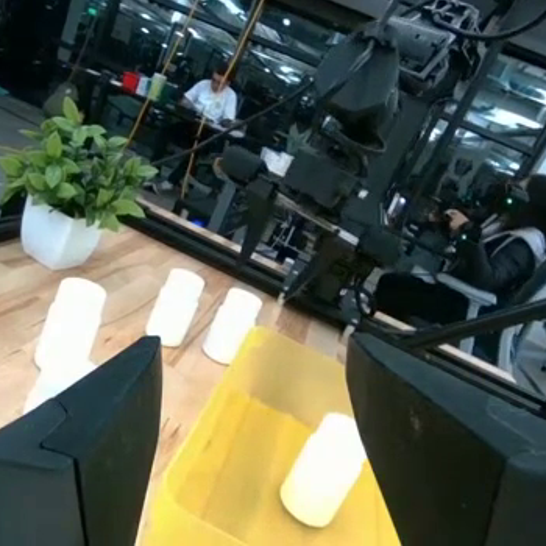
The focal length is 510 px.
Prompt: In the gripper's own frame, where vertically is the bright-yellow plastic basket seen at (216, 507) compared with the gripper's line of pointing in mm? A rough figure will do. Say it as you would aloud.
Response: two hundred four millimetres down

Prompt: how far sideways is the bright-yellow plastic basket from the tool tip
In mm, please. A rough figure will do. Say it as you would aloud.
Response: nine millimetres to the left

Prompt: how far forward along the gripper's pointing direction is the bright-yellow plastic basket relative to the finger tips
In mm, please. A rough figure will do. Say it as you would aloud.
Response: one hundred sixty millimetres

